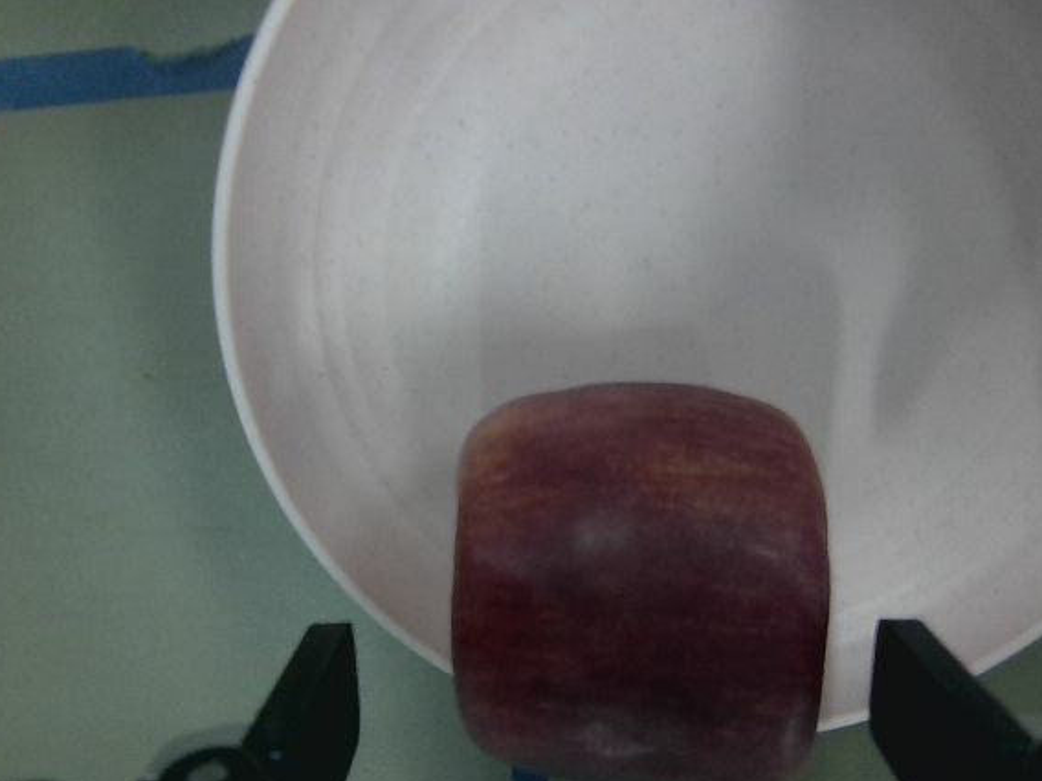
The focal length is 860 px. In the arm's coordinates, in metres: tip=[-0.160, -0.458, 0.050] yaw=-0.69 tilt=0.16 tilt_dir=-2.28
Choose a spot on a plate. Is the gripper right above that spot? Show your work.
Plate: at (842, 213)
Where the gripper would land: (612, 643)
Error right in the image ≈ 0.049 m
Error up in the image ≈ 0.071 m
Image right, in the arm's axes = (cos(yaw), sin(yaw)) = (cos(-0.69), sin(-0.69)) = (0.771, -0.637)
Image up, in the arm's axes = (-sin(yaw), cos(yaw)) = (0.637, 0.771)
Move = error right × image right + error up × image up = 0.049 × (0.771, -0.637) + 0.071 × (0.637, 0.771) = (0.083, 0.024) m
Target = tip + move = (-0.160, -0.458) + (0.083, 0.024) = (-0.077, -0.434) m
Length of the move = √(0.083² + 0.024²) = 0.086 m
Lined up (within 0.02 m)? 0.086 ≥ 0.02, so no
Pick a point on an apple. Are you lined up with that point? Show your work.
Apple: at (639, 607)
Where the gripper would land: (612, 643)
Error right in the image ≈ 0.003 m
Error up in the image ≈ 0.023 m
Image right, in the arm's axes = (cos(yaw), sin(yaw)) = (cos(-0.69), sin(-0.69)) = (0.771, -0.637)
Image up, in the arm's axes = (-sin(yaw), cos(yaw)) = (0.637, 0.771)
Move = error right × image right + error up × image up = 0.003 × (0.771, -0.637) + 0.023 × (0.637, 0.771) = (0.017, 0.016) m
Target = tip + move = (-0.160, -0.458) + (0.017, 0.016) = (-0.143, -0.442) m
Length of the move = √(0.017² + 0.016²) = 0.023 m
Lined up (within 0.02 m)? 0.023 ≥ 0.02, so no
